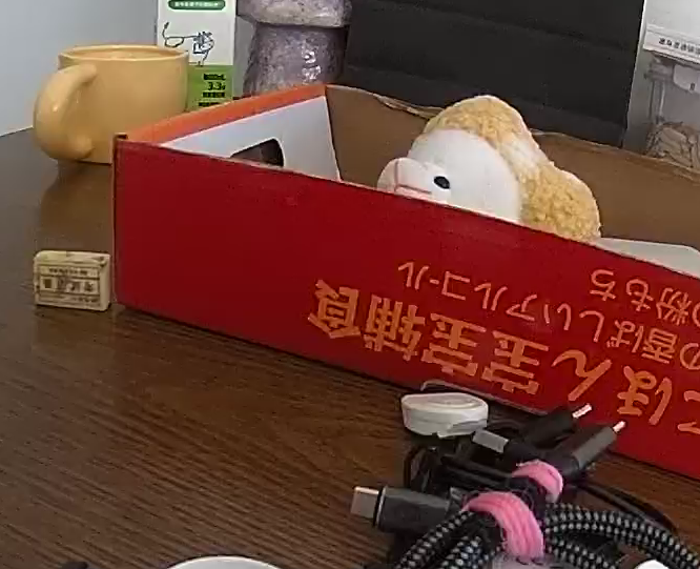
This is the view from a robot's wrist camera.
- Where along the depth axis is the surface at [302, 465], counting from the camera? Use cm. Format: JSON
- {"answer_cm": 23.3}
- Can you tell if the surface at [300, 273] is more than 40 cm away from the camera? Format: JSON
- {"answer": false}
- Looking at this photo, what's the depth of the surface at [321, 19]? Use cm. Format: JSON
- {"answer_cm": 69.8}
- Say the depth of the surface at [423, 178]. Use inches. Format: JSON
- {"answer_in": 11.8}
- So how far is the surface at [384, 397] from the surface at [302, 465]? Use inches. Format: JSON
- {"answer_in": 2.1}
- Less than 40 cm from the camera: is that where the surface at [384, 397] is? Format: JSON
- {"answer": true}
